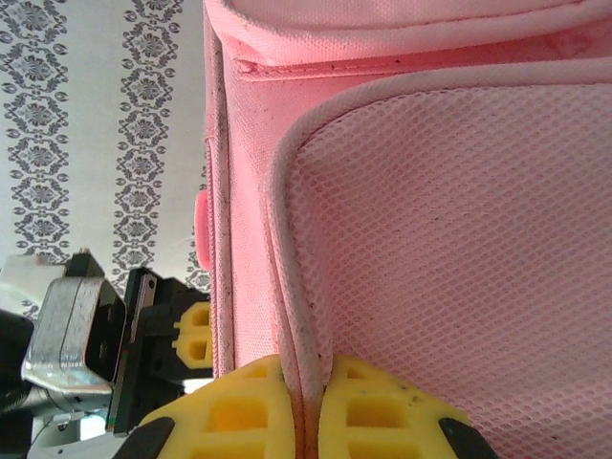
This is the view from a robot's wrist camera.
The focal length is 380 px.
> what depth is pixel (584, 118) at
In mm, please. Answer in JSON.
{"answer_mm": 82}
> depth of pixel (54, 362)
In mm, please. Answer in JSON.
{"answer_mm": 164}
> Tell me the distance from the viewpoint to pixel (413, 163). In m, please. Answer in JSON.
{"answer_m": 0.087}
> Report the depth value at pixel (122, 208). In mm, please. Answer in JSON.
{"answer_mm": 628}
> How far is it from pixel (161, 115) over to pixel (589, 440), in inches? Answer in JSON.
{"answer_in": 24.2}
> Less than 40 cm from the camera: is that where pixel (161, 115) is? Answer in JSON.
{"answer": false}
